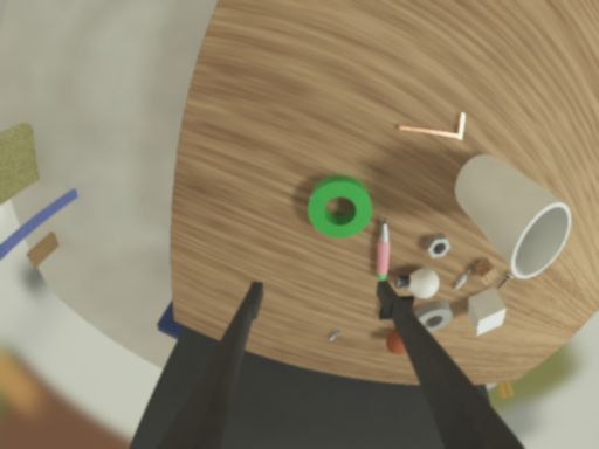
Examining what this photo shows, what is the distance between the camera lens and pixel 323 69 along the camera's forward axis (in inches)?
6.80

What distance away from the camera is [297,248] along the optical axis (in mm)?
278

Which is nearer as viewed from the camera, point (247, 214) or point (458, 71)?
point (458, 71)

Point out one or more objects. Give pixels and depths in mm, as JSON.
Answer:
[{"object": "block", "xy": [486, 270], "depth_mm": 239}, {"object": "bulb", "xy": [419, 283], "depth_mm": 247}, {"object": "marker", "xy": [383, 253], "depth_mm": 250}, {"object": "hex key", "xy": [435, 131], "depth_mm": 181}, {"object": "plug", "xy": [461, 280], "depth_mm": 268}, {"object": "nut", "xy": [439, 248], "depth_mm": 247}]

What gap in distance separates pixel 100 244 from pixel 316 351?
2148 millimetres

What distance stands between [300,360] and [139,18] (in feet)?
5.154

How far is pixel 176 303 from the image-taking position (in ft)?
1.279

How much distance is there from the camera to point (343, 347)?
39.1 cm

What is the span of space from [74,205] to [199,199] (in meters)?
2.152

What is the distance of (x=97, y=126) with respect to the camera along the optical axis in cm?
98.4

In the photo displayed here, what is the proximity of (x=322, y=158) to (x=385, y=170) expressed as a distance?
0.063 meters

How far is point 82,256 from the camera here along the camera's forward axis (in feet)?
5.709

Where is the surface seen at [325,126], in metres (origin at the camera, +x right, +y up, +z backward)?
(0.024, 0.089, -0.201)

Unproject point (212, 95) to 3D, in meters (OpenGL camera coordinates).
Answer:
(-0.085, 0.126, -0.194)

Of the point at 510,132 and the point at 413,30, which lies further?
the point at 510,132

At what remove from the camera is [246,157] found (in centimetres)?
22.6

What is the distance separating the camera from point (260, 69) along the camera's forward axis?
0.178 metres
